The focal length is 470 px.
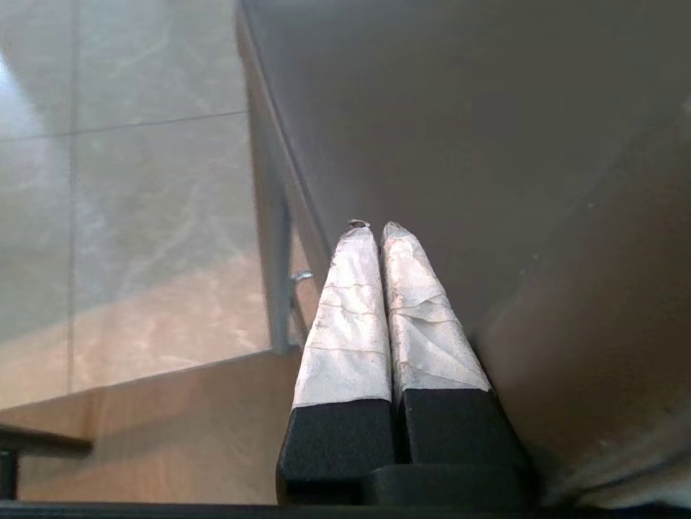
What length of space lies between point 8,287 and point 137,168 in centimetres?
34.6

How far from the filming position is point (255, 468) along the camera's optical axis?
2.291ft

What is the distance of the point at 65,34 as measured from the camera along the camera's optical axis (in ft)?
3.993

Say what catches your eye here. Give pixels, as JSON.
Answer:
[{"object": "grey stool leg", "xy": [276, 238]}]

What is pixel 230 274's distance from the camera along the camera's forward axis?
87.6 cm

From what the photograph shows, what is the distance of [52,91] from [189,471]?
3.141 feet

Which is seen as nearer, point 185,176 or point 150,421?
point 150,421

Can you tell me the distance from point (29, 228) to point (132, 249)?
0.688 feet

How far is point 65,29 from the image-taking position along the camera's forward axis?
1228mm

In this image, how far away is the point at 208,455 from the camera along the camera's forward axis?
0.700 metres

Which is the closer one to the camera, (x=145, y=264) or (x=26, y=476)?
(x=26, y=476)

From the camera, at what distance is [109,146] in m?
1.024

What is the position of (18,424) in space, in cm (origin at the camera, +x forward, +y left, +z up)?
(69.6, 50.4, -25.4)

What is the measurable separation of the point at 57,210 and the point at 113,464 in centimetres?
52.4

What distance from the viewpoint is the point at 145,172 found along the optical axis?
0.994 metres

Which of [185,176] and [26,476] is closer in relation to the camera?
[26,476]

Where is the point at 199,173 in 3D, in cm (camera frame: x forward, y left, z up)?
(100.5, 31.7, 18.7)

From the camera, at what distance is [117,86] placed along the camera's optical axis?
1.128 meters
